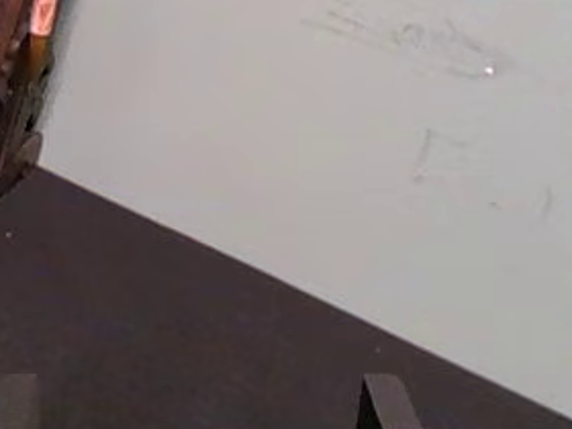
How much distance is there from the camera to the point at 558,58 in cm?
37.1

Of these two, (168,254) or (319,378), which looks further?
(168,254)

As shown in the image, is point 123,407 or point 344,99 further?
point 344,99

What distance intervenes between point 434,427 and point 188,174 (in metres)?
0.172

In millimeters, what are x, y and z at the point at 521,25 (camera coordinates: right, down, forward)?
(103, -84, 368)

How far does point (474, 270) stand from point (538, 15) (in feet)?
0.426

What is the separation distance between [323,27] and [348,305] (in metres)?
0.150

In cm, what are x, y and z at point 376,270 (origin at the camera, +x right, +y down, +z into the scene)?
(4.5, 2.8, 43.2)

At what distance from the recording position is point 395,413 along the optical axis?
158 millimetres

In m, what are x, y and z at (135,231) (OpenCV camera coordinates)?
(-0.081, 0.009, 0.427)

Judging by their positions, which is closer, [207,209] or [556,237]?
[556,237]

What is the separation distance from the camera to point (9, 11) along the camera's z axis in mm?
339

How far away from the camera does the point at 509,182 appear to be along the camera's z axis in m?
0.400

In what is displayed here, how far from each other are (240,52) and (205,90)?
28 mm

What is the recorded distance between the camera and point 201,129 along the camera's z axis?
0.417 m

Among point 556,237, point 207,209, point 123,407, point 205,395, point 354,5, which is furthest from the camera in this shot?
point 207,209

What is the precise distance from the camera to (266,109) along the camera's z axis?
406 mm

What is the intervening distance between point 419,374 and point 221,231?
0.406 ft

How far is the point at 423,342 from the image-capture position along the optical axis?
1.458 ft

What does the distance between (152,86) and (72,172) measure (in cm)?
7.2

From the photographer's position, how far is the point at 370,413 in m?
0.160

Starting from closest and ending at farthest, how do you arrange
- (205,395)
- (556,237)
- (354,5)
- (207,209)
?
1. (205,395)
2. (354,5)
3. (556,237)
4. (207,209)

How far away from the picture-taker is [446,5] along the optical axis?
1.210 ft
